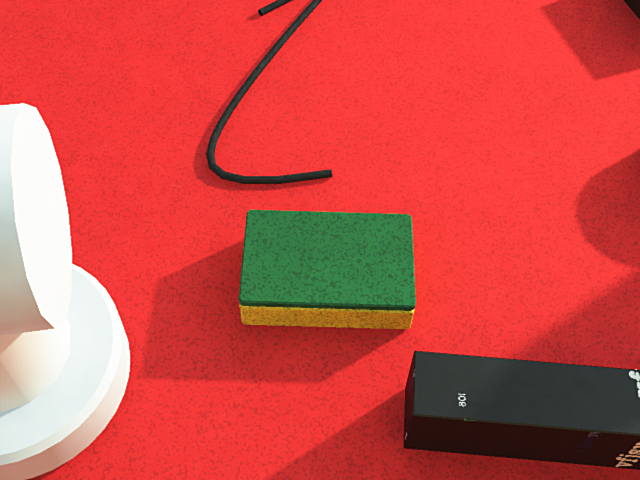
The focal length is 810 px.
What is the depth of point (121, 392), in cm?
47.3
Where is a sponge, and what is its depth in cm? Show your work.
Position in the image: (327, 269)
Edge pixels: (241, 266), (414, 271)
Apparent size = √((414 − 241)² + (271 − 266)²) = 173 px
Actual size ≈ 10.6 cm
Depth = focal length × actual size / apparent size = 810 × 10.6 / 173 = 49.6 cm
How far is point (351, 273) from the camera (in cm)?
49.6
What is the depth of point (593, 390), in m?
0.433
